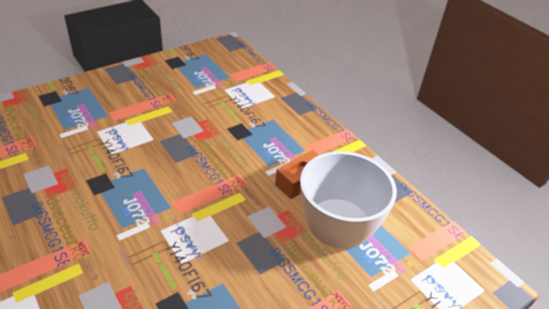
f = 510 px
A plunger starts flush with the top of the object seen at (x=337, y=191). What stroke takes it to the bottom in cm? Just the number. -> 8.0
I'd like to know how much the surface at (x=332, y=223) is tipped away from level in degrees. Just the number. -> 83
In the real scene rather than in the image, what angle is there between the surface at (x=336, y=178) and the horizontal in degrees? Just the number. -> 76
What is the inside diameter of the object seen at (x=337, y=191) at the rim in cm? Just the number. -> 12.4
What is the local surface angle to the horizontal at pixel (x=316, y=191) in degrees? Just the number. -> 74
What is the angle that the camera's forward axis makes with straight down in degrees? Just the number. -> 47
